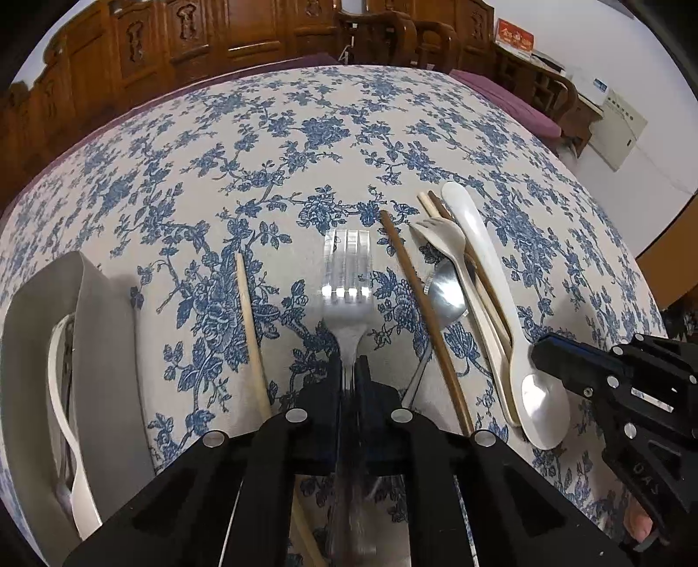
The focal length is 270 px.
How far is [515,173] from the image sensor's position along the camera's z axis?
0.232 m

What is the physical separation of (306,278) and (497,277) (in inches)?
4.10

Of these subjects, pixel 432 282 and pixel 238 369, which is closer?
pixel 238 369

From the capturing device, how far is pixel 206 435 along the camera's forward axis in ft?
0.219

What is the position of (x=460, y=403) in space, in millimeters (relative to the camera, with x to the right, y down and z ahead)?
(59, 56, 124)

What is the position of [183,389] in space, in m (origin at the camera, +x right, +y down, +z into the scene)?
(-0.088, 0.049, 0.118)

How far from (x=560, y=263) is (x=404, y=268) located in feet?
0.500

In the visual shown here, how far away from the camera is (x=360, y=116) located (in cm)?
25.4

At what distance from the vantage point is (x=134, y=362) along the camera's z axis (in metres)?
0.118

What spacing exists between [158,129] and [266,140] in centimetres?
20.2

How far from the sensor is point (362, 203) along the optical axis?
0.184 m

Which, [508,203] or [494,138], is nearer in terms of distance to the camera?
[508,203]

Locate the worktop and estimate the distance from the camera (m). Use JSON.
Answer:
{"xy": [306, 131], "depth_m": 0.231}

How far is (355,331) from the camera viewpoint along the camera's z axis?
0.134 metres

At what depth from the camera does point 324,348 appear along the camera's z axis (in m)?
0.136

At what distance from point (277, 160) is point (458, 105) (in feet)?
1.024

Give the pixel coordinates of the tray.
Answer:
[100, 349]

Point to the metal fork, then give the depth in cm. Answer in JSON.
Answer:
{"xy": [347, 279], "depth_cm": 13.8}

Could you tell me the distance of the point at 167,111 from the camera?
0.908 ft

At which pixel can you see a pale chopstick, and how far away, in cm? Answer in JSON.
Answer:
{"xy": [251, 327], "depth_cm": 13.4}

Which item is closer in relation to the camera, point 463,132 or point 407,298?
point 407,298
